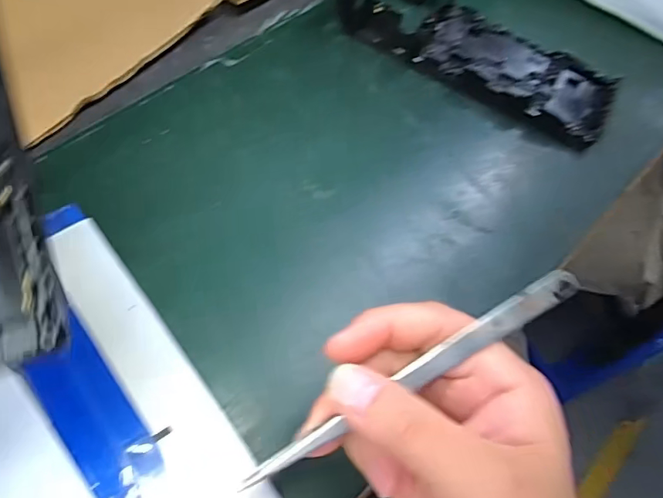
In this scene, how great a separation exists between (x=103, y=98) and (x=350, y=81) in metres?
0.174

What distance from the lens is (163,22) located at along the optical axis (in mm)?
339

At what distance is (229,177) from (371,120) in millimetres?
112

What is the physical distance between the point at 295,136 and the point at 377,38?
0.110m

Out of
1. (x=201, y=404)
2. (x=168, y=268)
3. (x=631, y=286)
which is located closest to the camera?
(x=201, y=404)

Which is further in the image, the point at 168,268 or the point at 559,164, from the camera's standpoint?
the point at 559,164

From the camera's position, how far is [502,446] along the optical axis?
0.158 metres

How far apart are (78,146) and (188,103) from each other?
7.9cm

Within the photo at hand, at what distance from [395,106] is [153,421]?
0.263m

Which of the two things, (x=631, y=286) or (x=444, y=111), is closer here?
(x=444, y=111)

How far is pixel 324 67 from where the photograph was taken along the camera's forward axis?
367 millimetres

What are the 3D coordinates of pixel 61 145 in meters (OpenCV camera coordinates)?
(-0.165, -0.063, 0.282)

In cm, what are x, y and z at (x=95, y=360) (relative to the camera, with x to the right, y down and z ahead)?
(-11.7, 5.5, 22.8)

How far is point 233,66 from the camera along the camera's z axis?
1.146 feet

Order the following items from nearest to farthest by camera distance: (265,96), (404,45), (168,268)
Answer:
(168,268)
(265,96)
(404,45)

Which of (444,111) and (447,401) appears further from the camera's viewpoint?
(444,111)

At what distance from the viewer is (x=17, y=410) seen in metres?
0.209

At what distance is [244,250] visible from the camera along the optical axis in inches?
11.19

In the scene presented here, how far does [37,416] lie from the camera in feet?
0.689

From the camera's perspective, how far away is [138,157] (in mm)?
295

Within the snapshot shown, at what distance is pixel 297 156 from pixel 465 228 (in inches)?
4.57

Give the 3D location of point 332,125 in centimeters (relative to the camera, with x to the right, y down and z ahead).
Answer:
(-0.1, -8.5, 34.4)

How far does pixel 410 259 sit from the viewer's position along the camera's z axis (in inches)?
12.08
